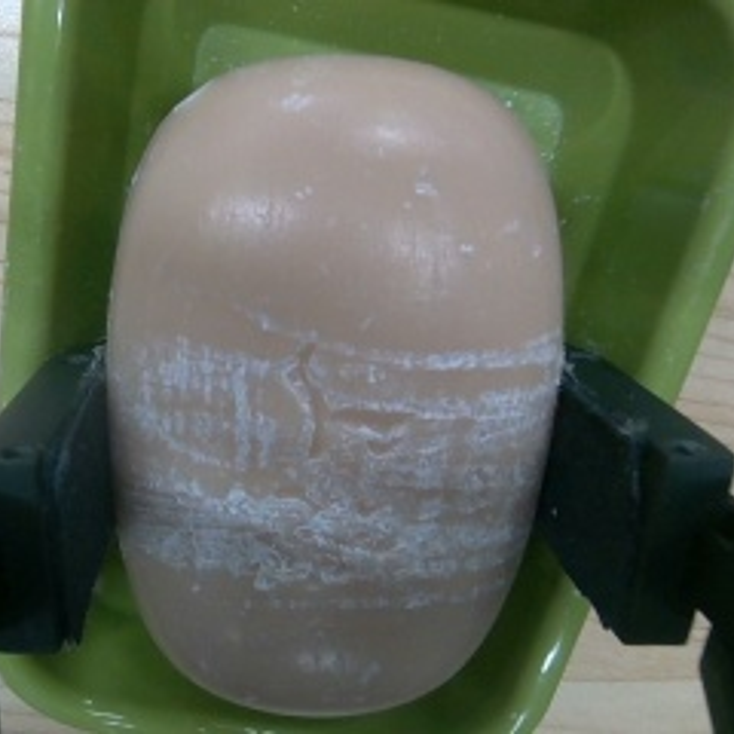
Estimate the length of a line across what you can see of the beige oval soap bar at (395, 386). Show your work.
Actual size ≈ 5.4 cm
Edge pixels: (111, 386), (558, 386)
Apparent size = 558 − 111 = 447 px
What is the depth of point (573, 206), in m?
0.108
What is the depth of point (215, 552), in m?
0.078
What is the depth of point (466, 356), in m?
0.072
